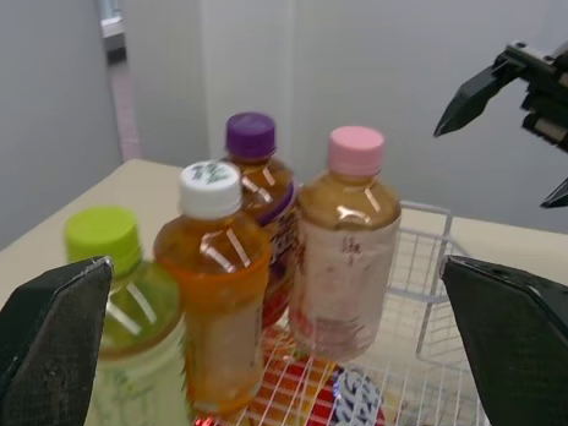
**Question:** The pink cap at pixel (355, 151) width?
[A] 3 centimetres [B] 8 centimetres [C] 5 centimetres
**Answer:** [A] 3 centimetres

